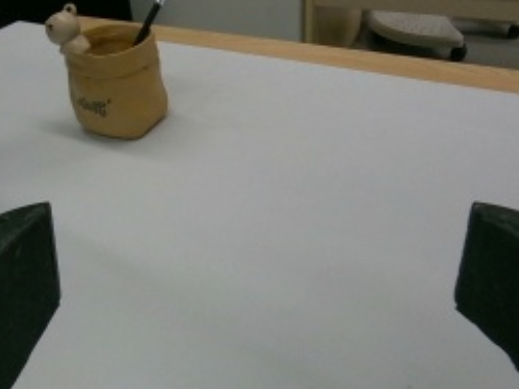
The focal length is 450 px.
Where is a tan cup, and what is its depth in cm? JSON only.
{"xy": [114, 77], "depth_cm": 35.1}
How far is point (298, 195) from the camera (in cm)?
30.8
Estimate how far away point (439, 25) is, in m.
1.785
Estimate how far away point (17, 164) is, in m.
0.375
